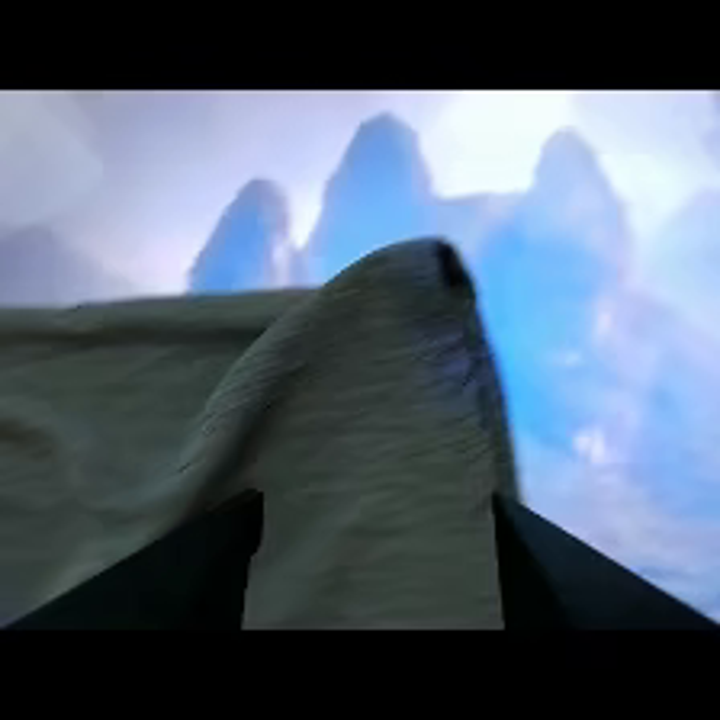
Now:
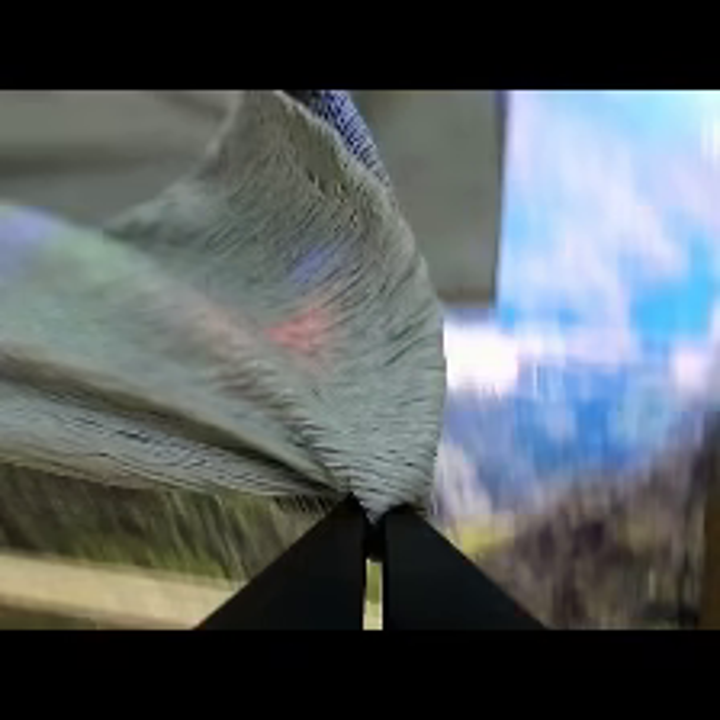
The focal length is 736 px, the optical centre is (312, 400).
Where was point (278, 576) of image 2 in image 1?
on the gripper
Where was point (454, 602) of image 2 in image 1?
on the gripper
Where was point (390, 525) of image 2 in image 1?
on the gripper
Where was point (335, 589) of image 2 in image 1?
on the gripper
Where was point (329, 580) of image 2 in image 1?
on the gripper
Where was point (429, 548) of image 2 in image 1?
on the gripper
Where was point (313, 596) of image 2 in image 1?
on the gripper
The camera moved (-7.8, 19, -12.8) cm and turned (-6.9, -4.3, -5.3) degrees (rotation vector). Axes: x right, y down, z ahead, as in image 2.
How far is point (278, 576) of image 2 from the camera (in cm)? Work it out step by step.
Match in image 1: it moves with the camera, so can't triangulate
Depth by eye ≈ 12.0 cm
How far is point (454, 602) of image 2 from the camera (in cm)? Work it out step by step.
Match in image 1: it moves with the camera, so can't triangulate
Depth by eye ≈ 11.1 cm
